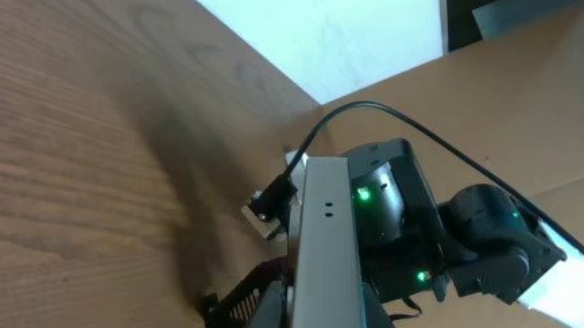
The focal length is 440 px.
Give me the depth of pixel (86, 305). In cm, please. Number only. -> 29.8
What distance separates pixel (81, 216) from the camera? In cm, please. Number only. -> 31.9
is pixel (266, 180) further away than 34 cm from cam
True or false? -> True.
For my depth test, please say which of pixel (178, 305) and pixel (271, 108) is the farther object. -> pixel (271, 108)
